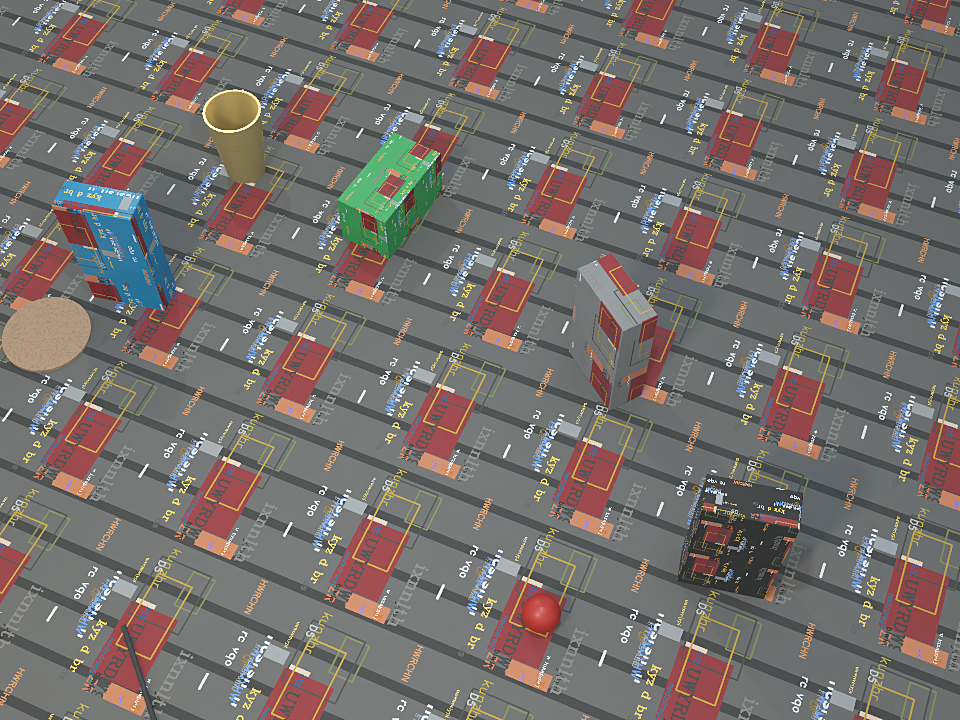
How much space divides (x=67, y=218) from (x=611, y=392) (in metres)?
0.62

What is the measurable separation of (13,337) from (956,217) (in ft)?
3.78

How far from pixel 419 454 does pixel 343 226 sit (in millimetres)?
317

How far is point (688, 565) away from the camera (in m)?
1.24

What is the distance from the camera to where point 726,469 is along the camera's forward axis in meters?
1.35

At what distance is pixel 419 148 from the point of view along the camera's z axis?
1500 millimetres

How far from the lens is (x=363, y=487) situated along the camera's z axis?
4.390 ft

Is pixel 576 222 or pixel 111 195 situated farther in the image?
pixel 576 222

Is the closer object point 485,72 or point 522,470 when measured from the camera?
point 522,470

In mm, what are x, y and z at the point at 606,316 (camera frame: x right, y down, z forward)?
(131, -45, 1274)

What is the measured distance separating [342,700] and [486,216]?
2.046ft

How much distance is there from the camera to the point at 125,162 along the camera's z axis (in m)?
1.59

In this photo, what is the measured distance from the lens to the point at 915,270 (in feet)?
4.88

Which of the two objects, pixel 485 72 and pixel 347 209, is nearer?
pixel 347 209

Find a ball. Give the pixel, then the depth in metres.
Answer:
(541,613), 1.221 metres

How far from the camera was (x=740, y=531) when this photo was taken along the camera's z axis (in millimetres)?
1150

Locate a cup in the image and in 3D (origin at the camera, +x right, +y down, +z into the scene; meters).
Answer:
(240, 143), at (-0.290, -0.262, 1.492)

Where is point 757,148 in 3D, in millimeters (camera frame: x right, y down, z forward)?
(359, -274, 1593)

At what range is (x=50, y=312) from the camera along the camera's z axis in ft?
4.78
